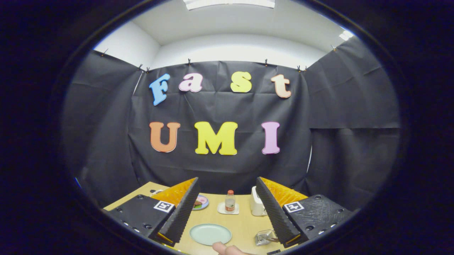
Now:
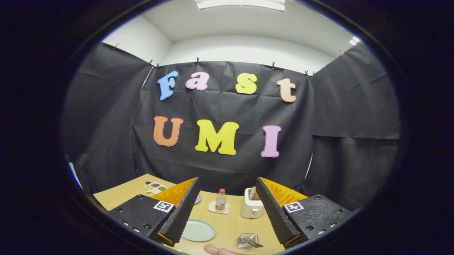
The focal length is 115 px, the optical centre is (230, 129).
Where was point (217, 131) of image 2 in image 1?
[216, 133]
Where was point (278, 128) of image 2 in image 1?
[277, 124]
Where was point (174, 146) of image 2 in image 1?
[174, 151]
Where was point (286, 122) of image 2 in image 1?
[283, 117]
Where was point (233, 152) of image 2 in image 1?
[234, 152]
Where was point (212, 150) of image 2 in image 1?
[213, 152]
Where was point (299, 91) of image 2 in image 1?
[293, 86]
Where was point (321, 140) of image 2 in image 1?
[319, 132]
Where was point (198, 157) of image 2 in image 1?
[199, 160]
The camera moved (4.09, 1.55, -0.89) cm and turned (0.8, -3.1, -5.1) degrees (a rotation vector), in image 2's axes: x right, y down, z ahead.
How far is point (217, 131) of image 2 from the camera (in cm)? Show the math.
In image 1: (216, 133)
Lens distortion: small
With the camera's turn undone = (216, 133) rotated by (-0.8, 3.1, 5.1) degrees = (222, 134)
Shift in x = 222 − 217 = 5 px, too small to triangulate
Estimated depth ≈ 93.7 cm
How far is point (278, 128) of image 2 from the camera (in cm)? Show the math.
In image 1: (277, 124)
Lens distortion: small
With the camera's turn undone = (277, 124) rotated by (-0.8, 3.1, 5.1) degrees = (285, 130)
Shift in x = 285 − 278 = 7 px, too small to triangulate
Estimated depth ≈ 90.4 cm
